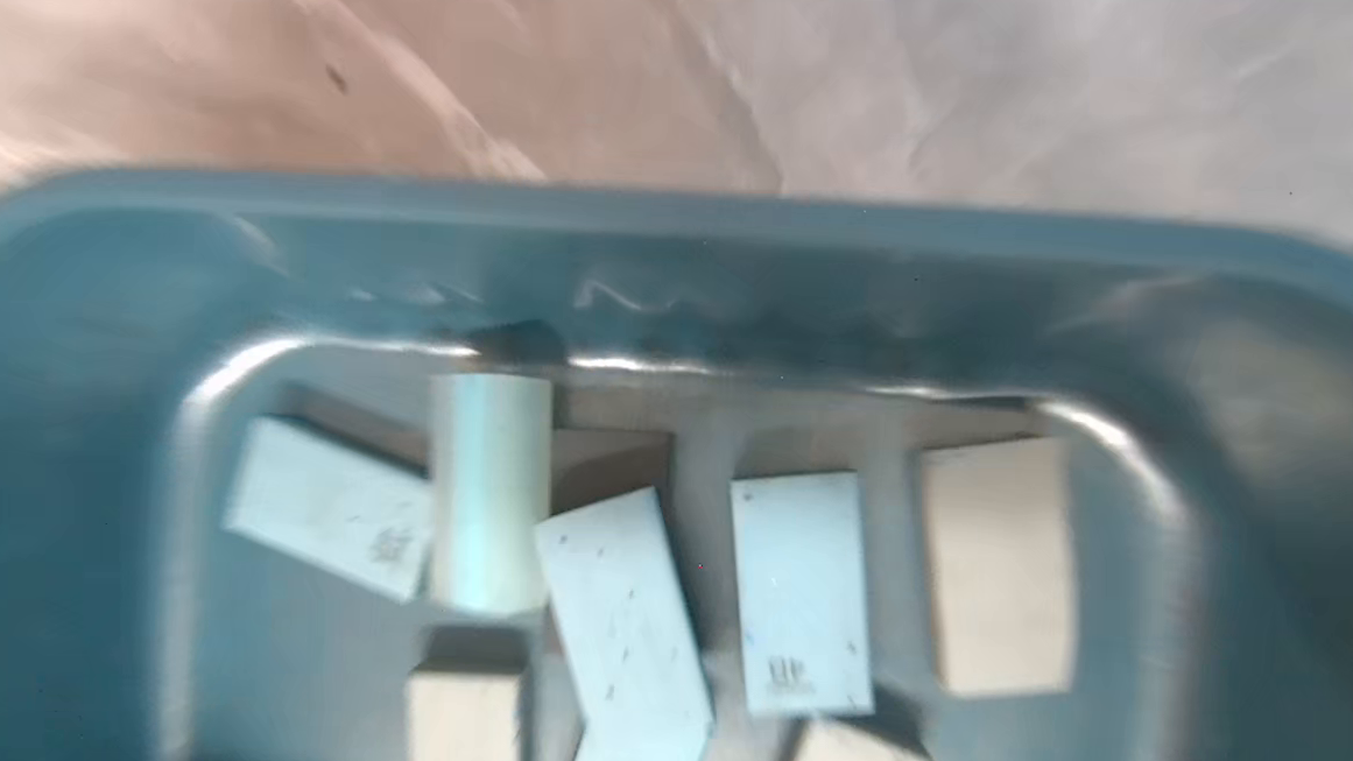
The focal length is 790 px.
- Toward the boxed erasers: must the storage box seen at (7, 604) shift left or right in the frame?
[A] left
[B] right
- B
- Is the boxed erasers less broad than 0.01 metres?
[A] No
[B] Yes
- A
